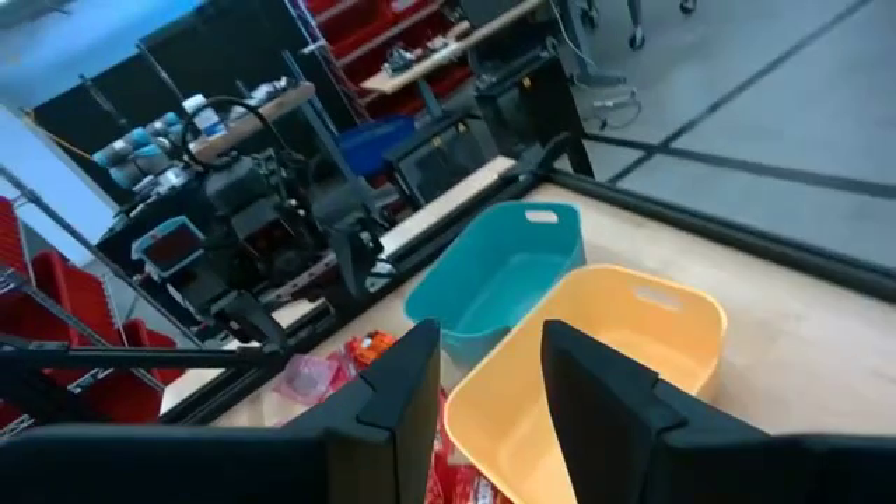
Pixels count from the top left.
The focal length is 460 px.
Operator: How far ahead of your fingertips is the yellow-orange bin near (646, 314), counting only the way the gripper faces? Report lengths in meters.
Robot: ~0.26 meters.
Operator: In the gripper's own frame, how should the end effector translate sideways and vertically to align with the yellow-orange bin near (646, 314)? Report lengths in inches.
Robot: Right: 6 inches / down: 5 inches.
